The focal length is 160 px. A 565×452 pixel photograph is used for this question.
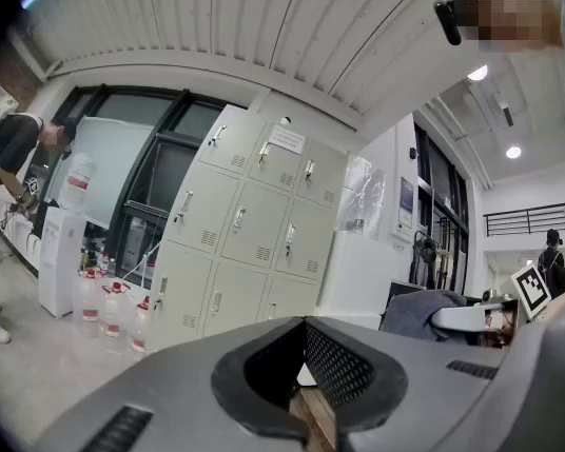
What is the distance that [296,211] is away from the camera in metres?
0.93

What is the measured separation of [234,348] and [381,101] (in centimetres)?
222.7

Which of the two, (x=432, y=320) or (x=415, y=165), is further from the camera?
(x=415, y=165)

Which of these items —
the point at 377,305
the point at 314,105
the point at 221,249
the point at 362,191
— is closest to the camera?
the point at 221,249

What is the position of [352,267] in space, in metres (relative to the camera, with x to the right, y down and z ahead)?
(0.429, 0.254, 0.898)

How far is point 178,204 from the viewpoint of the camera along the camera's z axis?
78.8 cm

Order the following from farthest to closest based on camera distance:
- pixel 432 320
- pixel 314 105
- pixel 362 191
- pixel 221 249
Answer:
1. pixel 314 105
2. pixel 362 191
3. pixel 221 249
4. pixel 432 320

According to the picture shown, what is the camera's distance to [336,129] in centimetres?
166.8

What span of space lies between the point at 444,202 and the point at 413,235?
2.00 meters

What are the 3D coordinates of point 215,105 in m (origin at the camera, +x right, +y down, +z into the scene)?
(-0.903, -1.560, 1.772)

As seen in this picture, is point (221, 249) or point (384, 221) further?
point (384, 221)

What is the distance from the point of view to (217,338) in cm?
7.4

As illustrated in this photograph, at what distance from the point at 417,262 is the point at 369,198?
1468 mm

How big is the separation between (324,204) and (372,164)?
2.265ft

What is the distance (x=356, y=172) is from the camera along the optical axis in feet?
3.70

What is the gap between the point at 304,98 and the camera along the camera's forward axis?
1565mm

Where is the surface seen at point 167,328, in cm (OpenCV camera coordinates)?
(-64.2, 53.6, 68.2)

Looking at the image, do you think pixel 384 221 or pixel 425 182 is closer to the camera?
pixel 384 221

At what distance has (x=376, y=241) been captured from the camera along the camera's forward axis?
966 mm

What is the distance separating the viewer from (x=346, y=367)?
0.06m

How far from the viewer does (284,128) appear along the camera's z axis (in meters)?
0.98

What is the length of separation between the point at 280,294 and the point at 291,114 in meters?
1.77

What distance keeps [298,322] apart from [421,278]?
2.53 m
